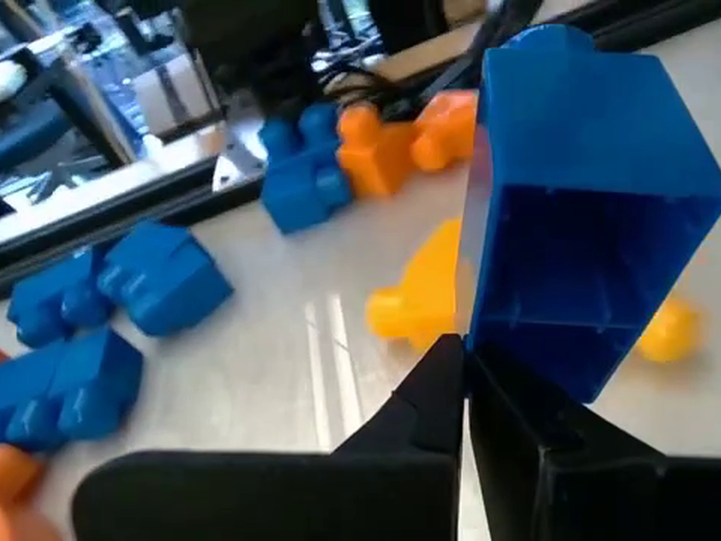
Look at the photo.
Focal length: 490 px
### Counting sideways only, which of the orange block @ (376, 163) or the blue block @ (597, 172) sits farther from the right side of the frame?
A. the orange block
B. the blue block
A

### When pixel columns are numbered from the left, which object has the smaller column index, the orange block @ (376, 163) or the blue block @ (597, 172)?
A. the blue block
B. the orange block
B

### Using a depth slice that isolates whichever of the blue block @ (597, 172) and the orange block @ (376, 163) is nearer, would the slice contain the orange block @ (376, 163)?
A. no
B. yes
A

